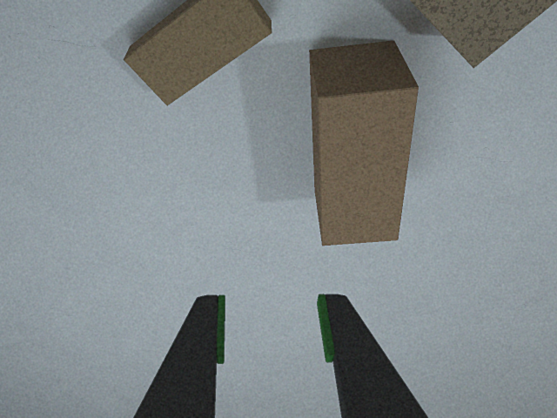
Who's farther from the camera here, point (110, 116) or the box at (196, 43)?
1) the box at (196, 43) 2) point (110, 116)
2) point (110, 116)
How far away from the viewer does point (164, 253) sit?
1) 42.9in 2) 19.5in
2) 19.5in
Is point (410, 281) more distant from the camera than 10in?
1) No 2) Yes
2) Yes
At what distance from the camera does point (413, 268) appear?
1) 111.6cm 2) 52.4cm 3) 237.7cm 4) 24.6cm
2) 52.4cm
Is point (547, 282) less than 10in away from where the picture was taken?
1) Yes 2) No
2) No
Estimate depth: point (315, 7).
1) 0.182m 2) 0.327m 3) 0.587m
2) 0.327m
